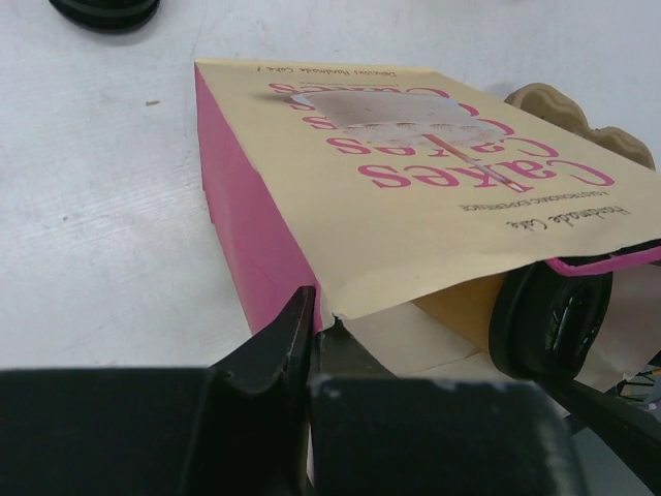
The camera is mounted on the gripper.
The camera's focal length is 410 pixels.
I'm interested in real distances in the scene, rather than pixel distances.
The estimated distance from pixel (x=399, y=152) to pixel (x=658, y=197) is 12 cm.
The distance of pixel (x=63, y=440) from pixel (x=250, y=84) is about 27 cm.
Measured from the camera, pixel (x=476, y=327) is 23 cm away.
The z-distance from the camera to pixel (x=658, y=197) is 18 cm.
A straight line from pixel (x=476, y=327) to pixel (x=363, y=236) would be 13 cm long.
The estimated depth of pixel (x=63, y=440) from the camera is 3 cm.
